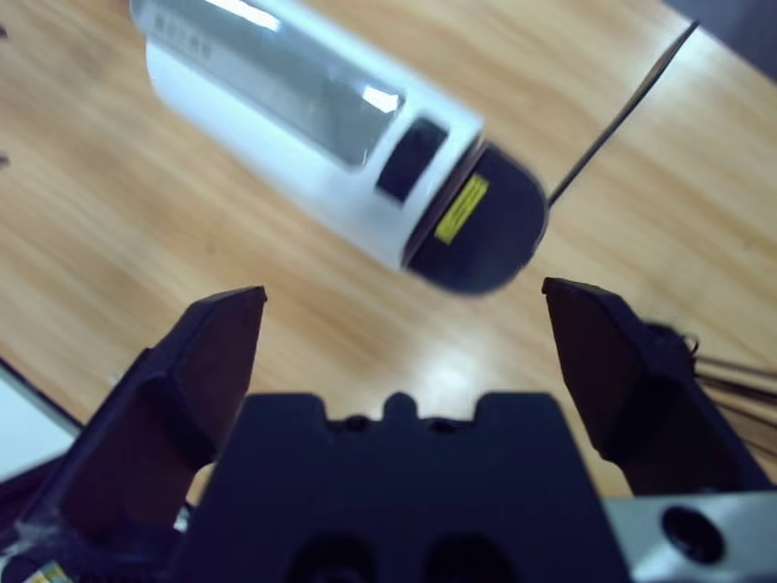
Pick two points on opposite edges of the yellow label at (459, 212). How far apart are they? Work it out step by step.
True span ≈ 4.9 cm
Endpoints: (441, 239), (483, 178)
Apparent span = √((483 − 441)² + (239 − 178)²) = 74 px
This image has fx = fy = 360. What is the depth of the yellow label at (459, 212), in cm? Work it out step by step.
Distance from the camera = focal length × true span / apparent span = 360 × 4.9 / 74 = 23.8 cm
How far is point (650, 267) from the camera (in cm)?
40.0
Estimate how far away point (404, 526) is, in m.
0.043
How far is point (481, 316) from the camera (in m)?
0.412
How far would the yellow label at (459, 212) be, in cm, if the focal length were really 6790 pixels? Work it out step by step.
Distance from the camera = focal length × true span / apparent span = 6790 × 4.9 / 74 = 449.6 cm
